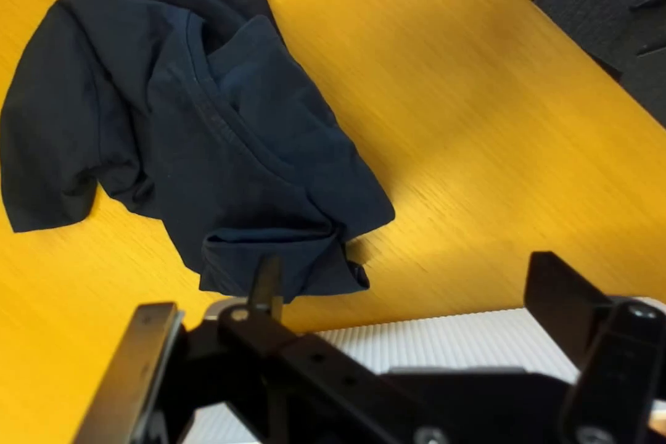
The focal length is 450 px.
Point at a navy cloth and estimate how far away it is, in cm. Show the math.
Position in the image: (168, 106)
Edges: (13, 79), (385, 195)
Apparent size = √((385 − 13)² + (195 − 79)²) = 390 px
True size ≈ 30.9 cm
Distance = focal length × true size ÷ apparent size = 450 × 30.9 ÷ 390 = 35.7 cm
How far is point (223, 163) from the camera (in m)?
0.33
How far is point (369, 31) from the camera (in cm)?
36.2
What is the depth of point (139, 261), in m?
0.42
